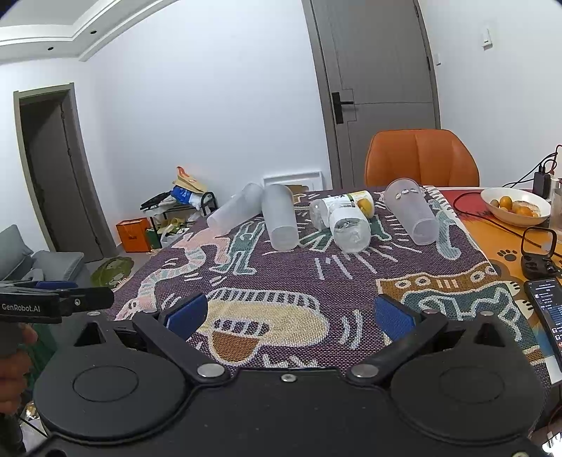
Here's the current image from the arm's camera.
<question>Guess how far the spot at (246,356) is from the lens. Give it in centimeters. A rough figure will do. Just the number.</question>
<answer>28</answer>
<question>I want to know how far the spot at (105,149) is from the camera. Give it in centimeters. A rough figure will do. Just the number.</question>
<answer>215</answer>
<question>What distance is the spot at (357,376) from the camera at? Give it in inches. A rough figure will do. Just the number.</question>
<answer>2</answer>
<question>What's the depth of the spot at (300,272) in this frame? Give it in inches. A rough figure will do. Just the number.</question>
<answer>16</answer>
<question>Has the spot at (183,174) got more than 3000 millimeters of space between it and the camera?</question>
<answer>Nope</answer>
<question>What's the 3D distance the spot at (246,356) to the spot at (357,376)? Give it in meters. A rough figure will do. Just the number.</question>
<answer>0.26</answer>
